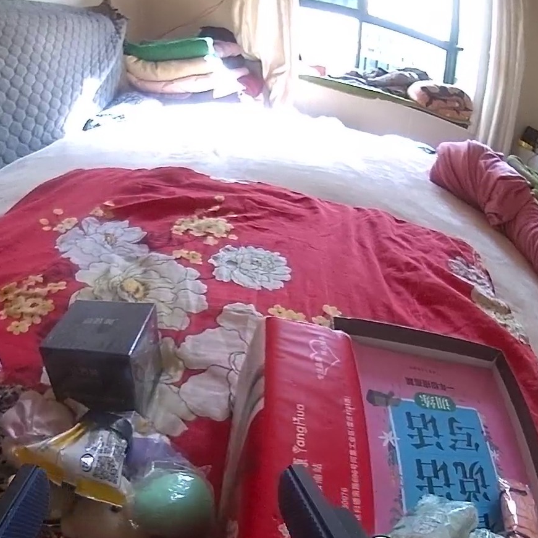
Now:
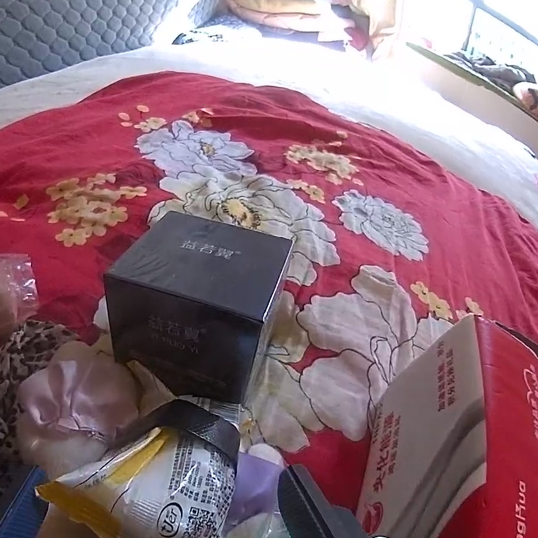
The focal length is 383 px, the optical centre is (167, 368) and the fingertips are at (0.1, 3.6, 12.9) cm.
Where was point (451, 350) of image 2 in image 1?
[253, 344]
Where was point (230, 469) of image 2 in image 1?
[123, 440]
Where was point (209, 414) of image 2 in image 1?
[113, 415]
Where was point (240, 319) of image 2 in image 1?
[119, 357]
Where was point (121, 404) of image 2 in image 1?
[61, 421]
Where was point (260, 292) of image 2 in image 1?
[130, 340]
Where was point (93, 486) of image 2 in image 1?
[45, 450]
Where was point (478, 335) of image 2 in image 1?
[266, 330]
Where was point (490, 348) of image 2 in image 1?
[274, 333]
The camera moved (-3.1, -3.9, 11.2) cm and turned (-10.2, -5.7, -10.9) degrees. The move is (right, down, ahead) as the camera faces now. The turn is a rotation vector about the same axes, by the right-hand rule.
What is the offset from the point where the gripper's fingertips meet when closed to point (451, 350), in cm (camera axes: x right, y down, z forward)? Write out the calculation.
In image 1: (253, 344)
Lens distortion: too large to triangulate
Depth by eye ≈ 12.9 cm
Right of the camera ≈ 12.1 cm
Down from the camera ≈ -0.8 cm
From the fingertips = (right, down, depth) − fingertips = (12.1, -0.8, 12.9) − (0.1, 3.6, 12.9) = (12.0, -4.4, 0.0) cm
Would the fingertips close on that exact spot? no
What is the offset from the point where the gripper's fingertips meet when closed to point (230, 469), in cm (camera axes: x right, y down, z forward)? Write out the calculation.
In image 1: (123, 440)
Lens distortion: small
Without the rotation = (123, 440) rotated by (10.2, 5.7, 10.9) degrees = (155, 365)
Disparity in y = 365 − 469 = -104 px
Pixels from centre = 365 − 368 = -3 px
Depth = (focal length × move down − pixels from centre × move ahead) ÷ disparity = (383 × (-3.9) − (-3) × 11.2) ÷ (-104) = (-1493.7 − (-33.6)) ÷ (-104) = -1460.1 ÷ (-104) = 14.0 cm
Right of the camera = (x − centre x) × depth ÷ focal length = (230 − 167) × 14.0 ÷ 383 = 2.3 cm
Down from the camera = (y − centre y) × depth ÷ focal length = (469 − 368) × 14.0 ÷ 383 = 3.7 cm
From the fingertips = (right, down, depth) − fingertips = (2.3, 3.7, 14.0) − (0.1, 3.6, 12.9) = (2.2, 0.1, 1.1) cm
Would the fingertips close on that exact spot? maybe
